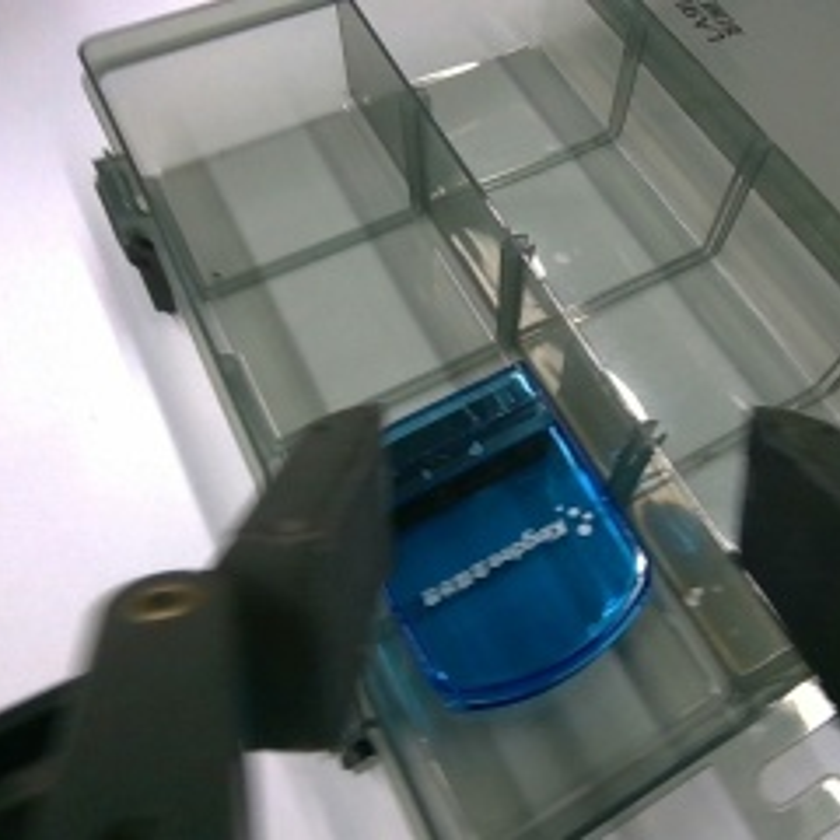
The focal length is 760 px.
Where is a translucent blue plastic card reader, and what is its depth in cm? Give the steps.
Location: (516, 586)
Endpoints: (430, 407), (564, 676)
Size in pixels = sqrt((564 - 430)^2 + (676 - 407)^2) = 301 px
Real size ≈ 6.0 cm
Depth = focal length * real size / size in pixels = 760 * 6.0 / 301 = 15.1 cm
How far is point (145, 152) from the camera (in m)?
0.20
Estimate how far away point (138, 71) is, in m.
0.18
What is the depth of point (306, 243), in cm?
20.3
